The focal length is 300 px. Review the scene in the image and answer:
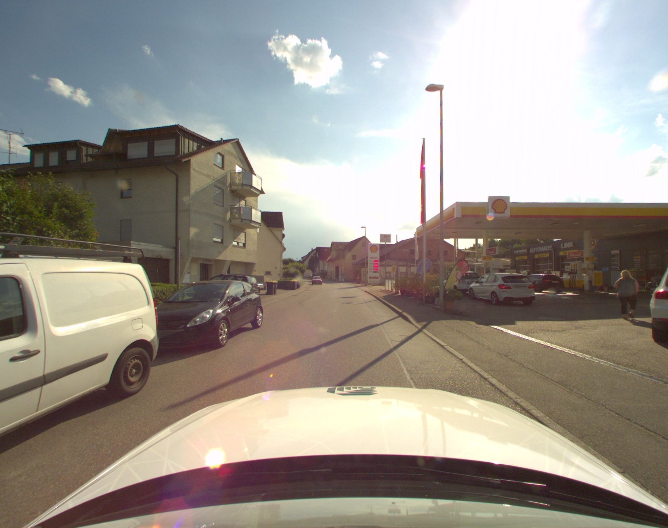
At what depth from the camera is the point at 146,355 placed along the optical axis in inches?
168

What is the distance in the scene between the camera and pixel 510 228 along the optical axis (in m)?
20.7

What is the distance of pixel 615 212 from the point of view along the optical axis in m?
16.3

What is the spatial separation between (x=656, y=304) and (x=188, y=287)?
10.5 meters

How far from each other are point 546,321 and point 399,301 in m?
7.46

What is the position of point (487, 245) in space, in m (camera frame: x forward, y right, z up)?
(20.80, 10.95, 1.27)

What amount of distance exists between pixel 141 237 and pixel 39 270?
20.3 metres

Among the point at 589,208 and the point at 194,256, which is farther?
the point at 194,256

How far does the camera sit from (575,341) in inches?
243

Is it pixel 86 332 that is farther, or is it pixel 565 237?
pixel 565 237

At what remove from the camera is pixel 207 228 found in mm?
21530

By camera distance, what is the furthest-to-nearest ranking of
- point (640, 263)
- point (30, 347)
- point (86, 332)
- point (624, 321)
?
point (640, 263) → point (624, 321) → point (86, 332) → point (30, 347)

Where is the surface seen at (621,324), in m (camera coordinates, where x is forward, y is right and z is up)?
(7.83, 7.93, -1.66)

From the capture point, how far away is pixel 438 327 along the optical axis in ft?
26.6

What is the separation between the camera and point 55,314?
3102 millimetres

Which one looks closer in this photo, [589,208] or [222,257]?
[589,208]

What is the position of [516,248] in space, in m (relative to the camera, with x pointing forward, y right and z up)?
(38.26, 24.04, 2.03)

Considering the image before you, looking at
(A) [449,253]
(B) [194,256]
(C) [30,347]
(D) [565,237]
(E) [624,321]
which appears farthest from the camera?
(A) [449,253]

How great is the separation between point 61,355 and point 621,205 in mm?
23628

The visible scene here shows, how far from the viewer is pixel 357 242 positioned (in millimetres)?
73022

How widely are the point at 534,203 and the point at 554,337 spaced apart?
12.7 m

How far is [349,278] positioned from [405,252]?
16379 millimetres

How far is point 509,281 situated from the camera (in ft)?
45.3
